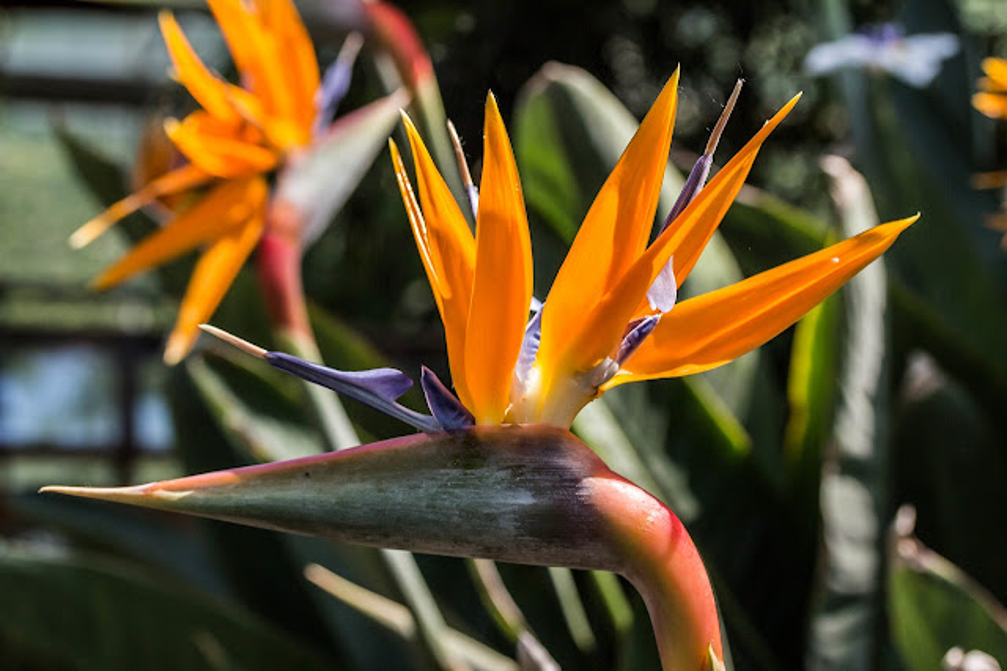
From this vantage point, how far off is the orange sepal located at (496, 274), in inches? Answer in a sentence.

The distance from the camera to the orange sepal located at (496, 274) is 19.4 in.

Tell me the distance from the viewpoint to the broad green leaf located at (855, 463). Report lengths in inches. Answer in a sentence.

The distance from the camera to the broad green leaf located at (855, 463) comes out to 30.5 in.

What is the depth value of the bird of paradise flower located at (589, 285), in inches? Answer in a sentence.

In camera coordinates, the bird of paradise flower located at (589, 285) has a depth of 19.7 in.

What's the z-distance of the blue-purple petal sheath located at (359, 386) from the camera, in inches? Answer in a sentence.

Seen from the camera, the blue-purple petal sheath located at (359, 386) lies at a depth of 19.3 in.

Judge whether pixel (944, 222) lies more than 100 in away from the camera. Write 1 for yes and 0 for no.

0

